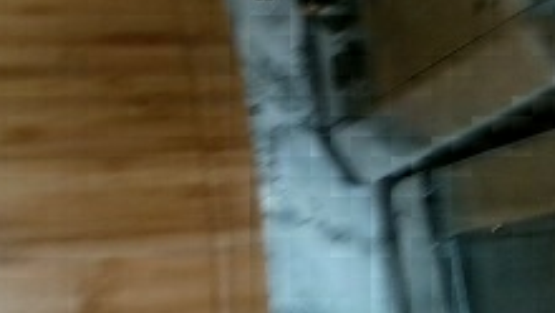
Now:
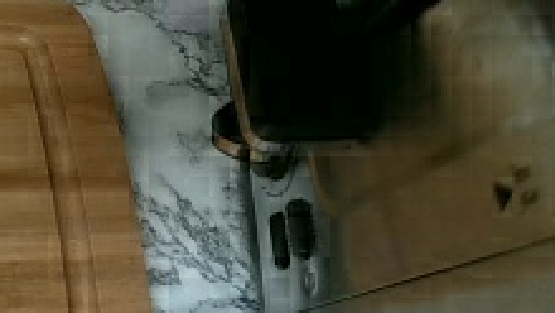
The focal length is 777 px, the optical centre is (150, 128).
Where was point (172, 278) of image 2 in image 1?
[259, 109]
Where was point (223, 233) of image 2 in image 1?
[293, 79]
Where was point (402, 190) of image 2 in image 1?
[419, 21]
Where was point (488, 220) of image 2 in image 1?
[469, 22]
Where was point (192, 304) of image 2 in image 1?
[274, 125]
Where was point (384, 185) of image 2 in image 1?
[409, 21]
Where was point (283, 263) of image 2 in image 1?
[341, 87]
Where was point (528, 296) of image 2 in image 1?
[485, 66]
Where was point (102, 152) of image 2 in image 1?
[214, 22]
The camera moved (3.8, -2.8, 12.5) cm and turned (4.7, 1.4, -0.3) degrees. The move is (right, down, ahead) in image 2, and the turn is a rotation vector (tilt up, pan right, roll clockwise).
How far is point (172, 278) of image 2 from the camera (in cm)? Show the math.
Same point in image 1: (259, 109)
Lens distortion: small
Without the rotation = (259, 109) rotated by (-4.7, -1.4, 0.3) degrees = (240, 173)
Parallax in y = 173 − 278 = -105 px
Pixels from centre = 173 − 128 = 45 px
Depth = (focal length × move down − pixels from centre × move ahead) / parallax = (777 × (-2.8) − 45 × 12.5) / (-105) = (-2175.6 − 562.5) / (-105) = -2738.1 / (-105) = 26.1 cm
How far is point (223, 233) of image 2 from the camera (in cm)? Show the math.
Same point in image 1: (293, 79)
Lens distortion: small
Without the rotation = (293, 79) rotated by (-4.7, -1.4, 0.3) degrees = (273, 144)
Parallax in y = 144 − 233 = -89 px
Pixels from centre = 144 − 128 = 16 px
Depth = (focal length × move down − pixels from centre × move ahead) / parallax = (777 × (-2.8) − 16 × 12.5) / (-89) = (-2175.6 − 200) / (-89) = -2375.6 / (-89) = 26.7 cm
